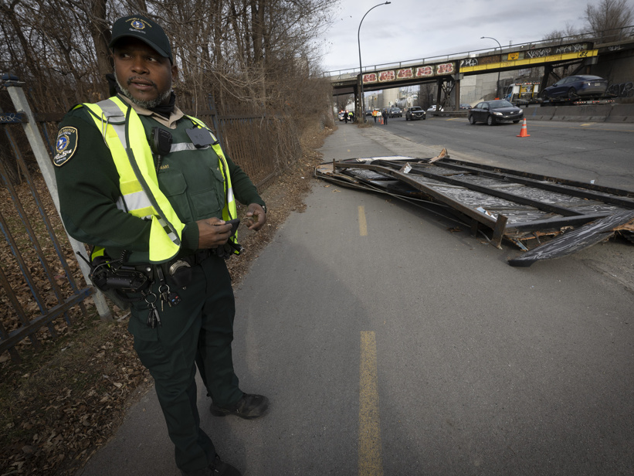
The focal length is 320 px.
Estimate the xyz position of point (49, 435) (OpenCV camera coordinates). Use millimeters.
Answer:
(-1884, 1392, 2388)

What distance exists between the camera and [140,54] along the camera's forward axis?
1.71 meters

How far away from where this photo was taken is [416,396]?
2.45 m

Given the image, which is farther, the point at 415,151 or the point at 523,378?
the point at 415,151

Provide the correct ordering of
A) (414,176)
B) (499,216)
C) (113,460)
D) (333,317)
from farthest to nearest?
(414,176), (499,216), (333,317), (113,460)

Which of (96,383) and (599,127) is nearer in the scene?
(96,383)

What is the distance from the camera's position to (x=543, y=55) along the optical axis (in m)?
36.5

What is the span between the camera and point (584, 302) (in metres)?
3.29

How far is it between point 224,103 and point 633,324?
1009cm

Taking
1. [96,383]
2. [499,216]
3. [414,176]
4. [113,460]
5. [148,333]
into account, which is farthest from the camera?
[414,176]

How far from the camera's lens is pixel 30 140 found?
9.96 ft

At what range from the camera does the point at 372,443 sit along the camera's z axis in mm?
2144

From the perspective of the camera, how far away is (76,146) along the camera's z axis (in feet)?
4.82

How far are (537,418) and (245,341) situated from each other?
2.50 meters

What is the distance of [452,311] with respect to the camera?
11.1 ft

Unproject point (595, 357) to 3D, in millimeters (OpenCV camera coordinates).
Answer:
(2334, 997, 2596)

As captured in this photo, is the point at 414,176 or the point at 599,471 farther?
the point at 414,176

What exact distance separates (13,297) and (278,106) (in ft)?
37.2

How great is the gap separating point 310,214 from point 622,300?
5529 mm

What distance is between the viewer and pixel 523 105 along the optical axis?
28.8m

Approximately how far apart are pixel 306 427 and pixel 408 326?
4.75 feet

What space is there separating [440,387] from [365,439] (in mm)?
743

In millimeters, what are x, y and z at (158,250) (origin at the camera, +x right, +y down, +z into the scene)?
(-746, 60, 1577)
